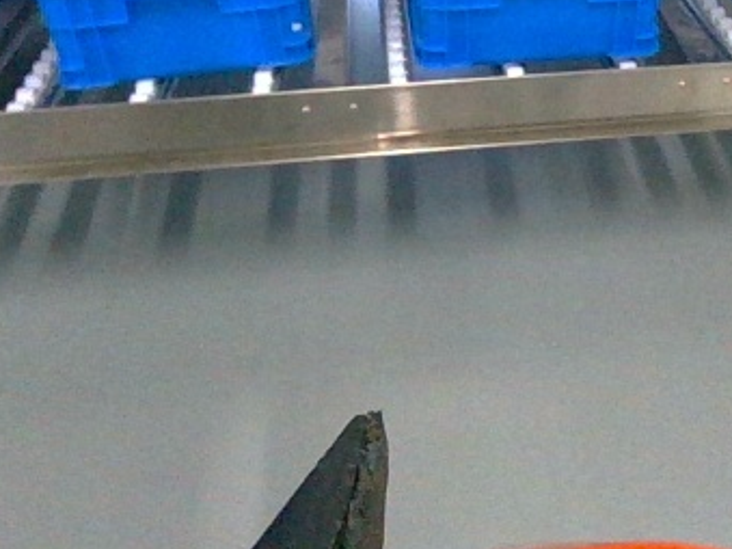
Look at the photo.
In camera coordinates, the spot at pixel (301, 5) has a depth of 1074mm.
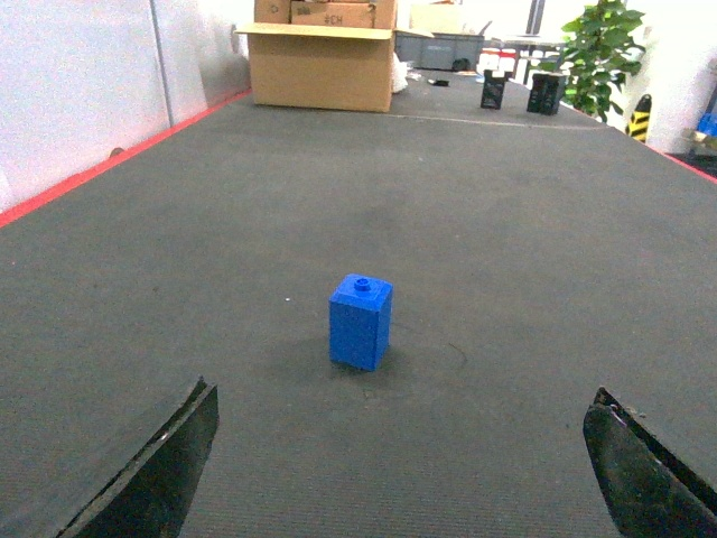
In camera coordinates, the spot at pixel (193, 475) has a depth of 91mm.
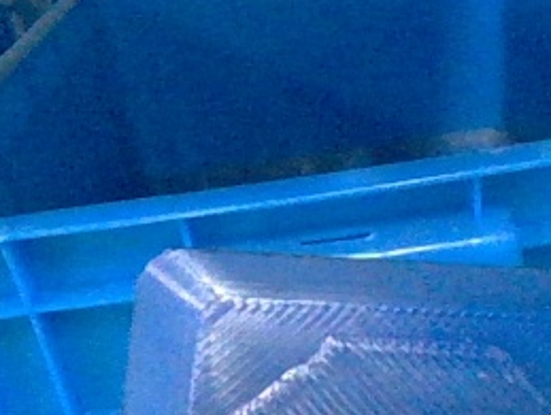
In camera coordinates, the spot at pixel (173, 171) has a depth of 677mm.
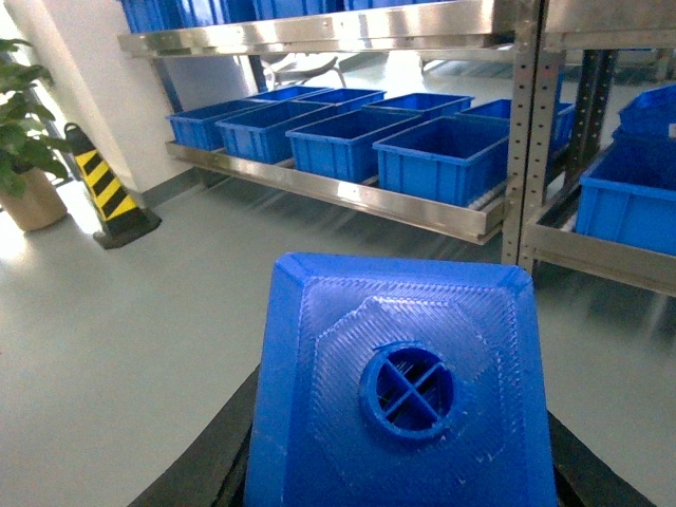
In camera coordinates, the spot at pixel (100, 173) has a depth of 2188mm.
